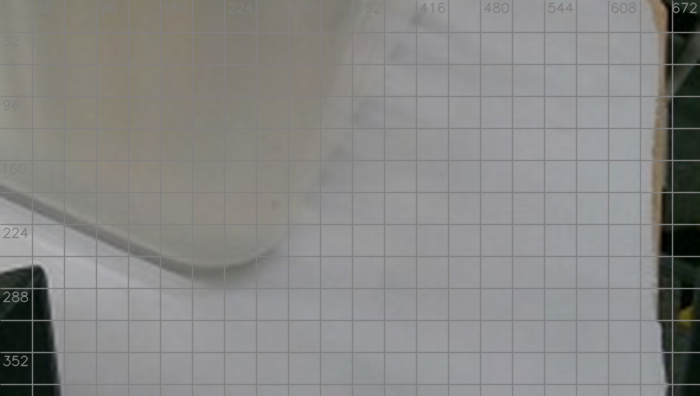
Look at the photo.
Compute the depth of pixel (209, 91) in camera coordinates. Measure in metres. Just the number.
0.133
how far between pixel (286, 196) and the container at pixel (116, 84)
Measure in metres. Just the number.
0.047
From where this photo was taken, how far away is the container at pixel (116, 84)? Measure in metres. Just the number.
0.138
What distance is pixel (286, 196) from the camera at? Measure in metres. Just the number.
0.165
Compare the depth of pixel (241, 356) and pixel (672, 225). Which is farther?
pixel (672, 225)
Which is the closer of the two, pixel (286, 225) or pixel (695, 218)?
pixel (286, 225)
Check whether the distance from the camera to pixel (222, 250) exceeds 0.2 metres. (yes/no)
No.
